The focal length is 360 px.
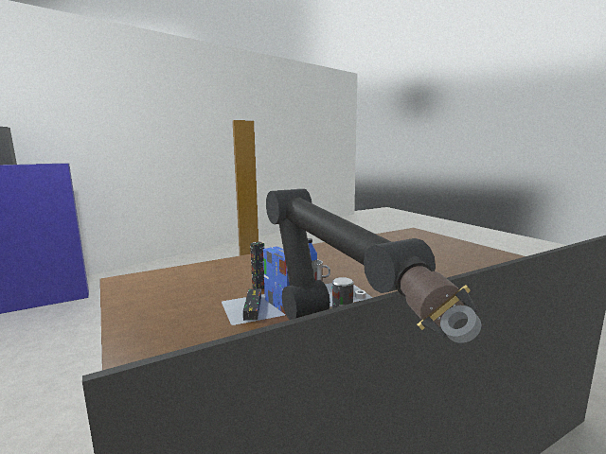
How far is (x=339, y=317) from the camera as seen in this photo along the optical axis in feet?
2.79

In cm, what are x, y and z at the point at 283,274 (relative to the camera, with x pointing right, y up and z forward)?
(-6.6, -16.3, 123.2)

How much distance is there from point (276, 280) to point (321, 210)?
42.1 cm

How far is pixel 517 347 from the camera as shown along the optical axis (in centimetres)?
128.6

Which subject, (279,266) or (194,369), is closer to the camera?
(194,369)

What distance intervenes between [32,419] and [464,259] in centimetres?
229.0

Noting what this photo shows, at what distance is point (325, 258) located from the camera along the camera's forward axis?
1871mm

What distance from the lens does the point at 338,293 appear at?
124.6cm

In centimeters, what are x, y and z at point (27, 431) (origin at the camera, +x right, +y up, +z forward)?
(-129.8, -96.7, 170.5)

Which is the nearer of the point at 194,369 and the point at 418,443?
the point at 194,369

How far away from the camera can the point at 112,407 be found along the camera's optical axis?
2.078 feet

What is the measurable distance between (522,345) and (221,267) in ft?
4.24

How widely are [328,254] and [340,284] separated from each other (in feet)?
2.28

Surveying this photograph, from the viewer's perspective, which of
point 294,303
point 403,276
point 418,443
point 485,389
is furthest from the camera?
point 485,389

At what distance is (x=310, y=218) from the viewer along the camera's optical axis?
3.155ft

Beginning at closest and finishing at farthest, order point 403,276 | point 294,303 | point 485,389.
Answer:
point 403,276 → point 294,303 → point 485,389

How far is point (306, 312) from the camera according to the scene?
1.03m

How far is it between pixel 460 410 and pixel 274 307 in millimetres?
706

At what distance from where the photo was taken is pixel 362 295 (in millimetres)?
1374

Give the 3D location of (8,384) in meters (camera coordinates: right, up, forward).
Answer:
(-1.670, -0.892, 2.046)

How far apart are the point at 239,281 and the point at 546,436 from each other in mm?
1486

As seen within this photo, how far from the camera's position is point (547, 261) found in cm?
127.4

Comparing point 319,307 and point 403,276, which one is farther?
point 319,307
